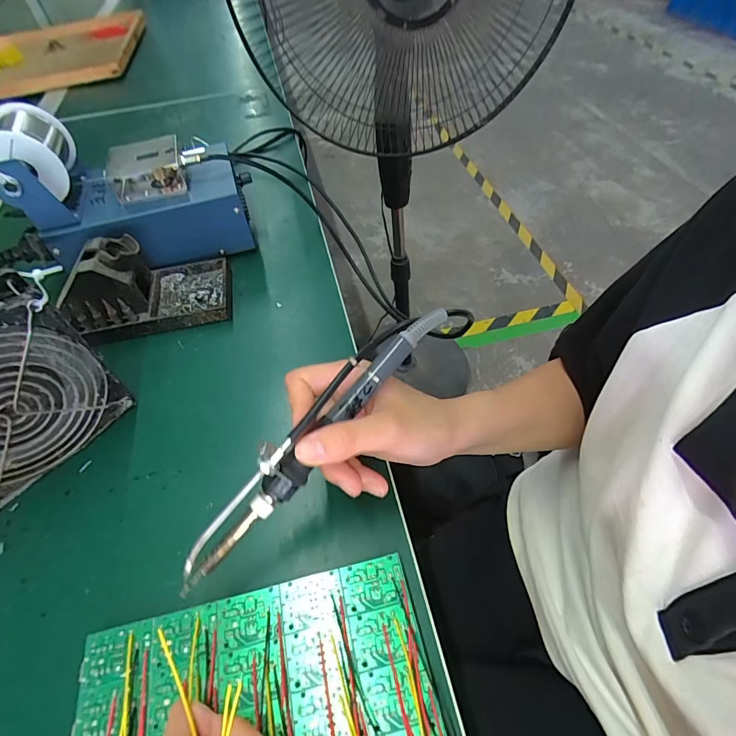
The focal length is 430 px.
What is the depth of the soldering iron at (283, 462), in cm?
24.3
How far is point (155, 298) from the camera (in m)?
0.347
